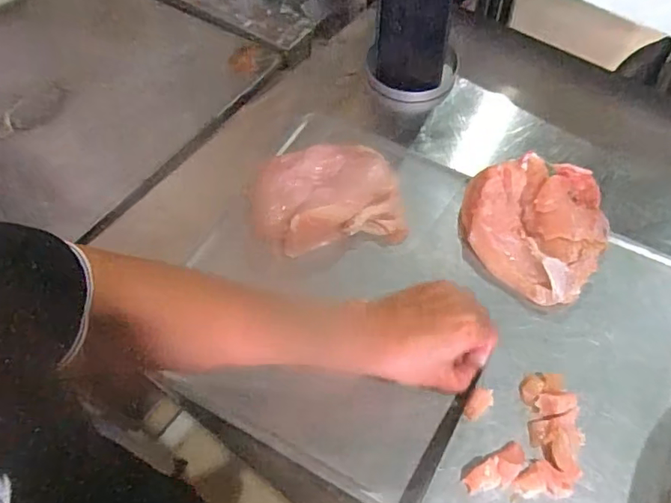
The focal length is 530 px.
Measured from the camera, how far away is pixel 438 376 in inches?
15.71

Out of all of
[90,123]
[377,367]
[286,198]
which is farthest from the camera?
[90,123]

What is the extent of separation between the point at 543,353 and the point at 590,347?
0.142 ft

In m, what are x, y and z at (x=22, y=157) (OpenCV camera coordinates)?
(-0.372, -0.112, 0.650)

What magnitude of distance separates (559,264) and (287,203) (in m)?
0.259

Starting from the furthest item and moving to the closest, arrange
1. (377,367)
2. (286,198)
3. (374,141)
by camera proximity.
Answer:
(374,141)
(286,198)
(377,367)

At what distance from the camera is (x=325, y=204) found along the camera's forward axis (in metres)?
0.501

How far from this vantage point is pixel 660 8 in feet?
1.780

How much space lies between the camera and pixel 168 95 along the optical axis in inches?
27.54

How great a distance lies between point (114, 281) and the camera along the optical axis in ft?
1.158

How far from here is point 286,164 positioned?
535 millimetres

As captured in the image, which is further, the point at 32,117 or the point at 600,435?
the point at 32,117

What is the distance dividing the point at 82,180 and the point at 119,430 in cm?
33.2

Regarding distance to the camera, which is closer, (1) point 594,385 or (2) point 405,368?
(2) point 405,368

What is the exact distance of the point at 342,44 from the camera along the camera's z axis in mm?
678

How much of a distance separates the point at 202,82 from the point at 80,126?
0.527ft

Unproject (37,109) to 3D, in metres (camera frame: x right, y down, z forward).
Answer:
(-0.377, -0.180, 0.689)

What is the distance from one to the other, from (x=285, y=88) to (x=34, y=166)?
0.312 meters

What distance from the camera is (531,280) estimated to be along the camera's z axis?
1.562 feet

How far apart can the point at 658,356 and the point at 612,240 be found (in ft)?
0.390

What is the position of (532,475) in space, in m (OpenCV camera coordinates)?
(0.150, 0.171, 0.393)

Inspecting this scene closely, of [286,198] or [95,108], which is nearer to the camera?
[286,198]
